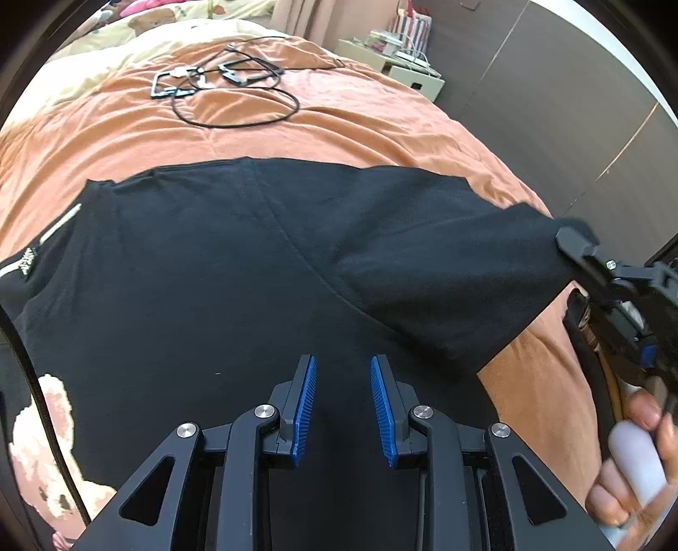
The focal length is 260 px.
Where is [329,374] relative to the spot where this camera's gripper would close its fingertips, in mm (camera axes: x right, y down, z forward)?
(-5, 7, 1)

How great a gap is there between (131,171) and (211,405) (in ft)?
0.71

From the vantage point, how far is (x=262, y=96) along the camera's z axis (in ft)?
0.81

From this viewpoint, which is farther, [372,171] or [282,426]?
[372,171]

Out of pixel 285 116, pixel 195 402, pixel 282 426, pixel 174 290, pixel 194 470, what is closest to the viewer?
pixel 194 470

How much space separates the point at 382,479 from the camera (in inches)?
4.33

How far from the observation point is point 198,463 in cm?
5.4

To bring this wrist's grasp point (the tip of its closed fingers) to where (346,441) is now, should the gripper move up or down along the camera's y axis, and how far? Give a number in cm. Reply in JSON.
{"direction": "down", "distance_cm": 4.0}

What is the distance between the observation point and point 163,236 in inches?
5.67

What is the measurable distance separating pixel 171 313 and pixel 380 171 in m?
0.20

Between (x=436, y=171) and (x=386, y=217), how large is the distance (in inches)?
5.13

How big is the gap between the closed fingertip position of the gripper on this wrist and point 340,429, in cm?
3.5

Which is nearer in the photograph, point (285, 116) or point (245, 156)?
point (245, 156)

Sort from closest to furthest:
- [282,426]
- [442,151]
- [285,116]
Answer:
[282,426], [285,116], [442,151]

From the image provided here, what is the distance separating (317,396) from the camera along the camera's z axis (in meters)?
0.12

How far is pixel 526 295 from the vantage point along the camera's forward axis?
0.363 feet

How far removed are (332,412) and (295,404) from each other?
5.0cm

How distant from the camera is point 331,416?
12.2 cm

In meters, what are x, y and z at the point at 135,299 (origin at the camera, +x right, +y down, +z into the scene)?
(-0.121, 0.004, 0.121)

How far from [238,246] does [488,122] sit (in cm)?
128.2

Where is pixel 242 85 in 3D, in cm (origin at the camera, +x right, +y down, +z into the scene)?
(-13.9, -29.8, 26.8)

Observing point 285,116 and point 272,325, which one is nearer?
point 272,325

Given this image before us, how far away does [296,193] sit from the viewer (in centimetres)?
18.5

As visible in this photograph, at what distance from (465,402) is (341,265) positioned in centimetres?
11.7

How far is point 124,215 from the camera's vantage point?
141mm

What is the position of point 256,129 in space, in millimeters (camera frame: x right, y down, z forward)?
(-86, -170, 224)

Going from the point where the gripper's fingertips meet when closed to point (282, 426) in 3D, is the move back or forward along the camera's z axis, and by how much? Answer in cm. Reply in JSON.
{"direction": "back", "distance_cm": 5.9}
